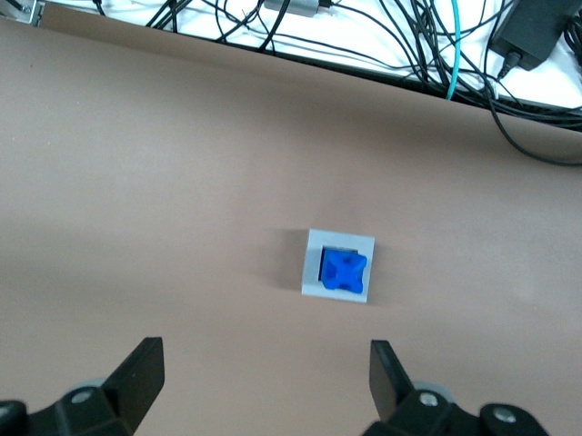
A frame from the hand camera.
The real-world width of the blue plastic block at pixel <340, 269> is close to 5.5 cm.
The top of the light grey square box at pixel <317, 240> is 7.9 cm above the tabletop.
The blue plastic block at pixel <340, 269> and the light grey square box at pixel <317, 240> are 5.2 cm apart.
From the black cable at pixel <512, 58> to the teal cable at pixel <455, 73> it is 9.3 cm.
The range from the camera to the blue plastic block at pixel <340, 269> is 45.6 cm.
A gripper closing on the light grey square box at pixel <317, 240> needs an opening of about 9.1 cm.
